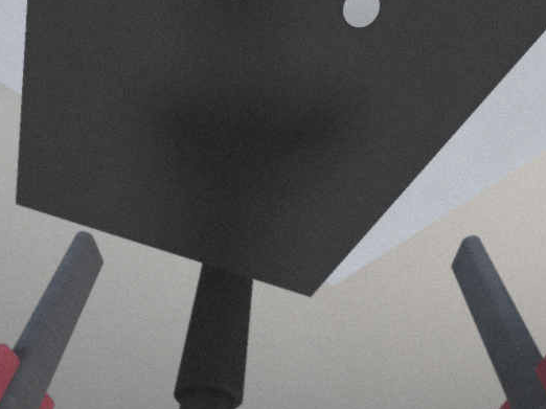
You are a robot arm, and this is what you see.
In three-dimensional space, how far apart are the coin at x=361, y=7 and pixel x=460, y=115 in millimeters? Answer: 102 mm
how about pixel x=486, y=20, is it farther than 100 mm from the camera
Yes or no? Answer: Yes
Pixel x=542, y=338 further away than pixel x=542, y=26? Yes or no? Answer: Yes
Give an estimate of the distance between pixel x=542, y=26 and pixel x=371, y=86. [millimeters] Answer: 100 mm
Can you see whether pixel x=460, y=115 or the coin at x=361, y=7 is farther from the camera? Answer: Pixel x=460, y=115
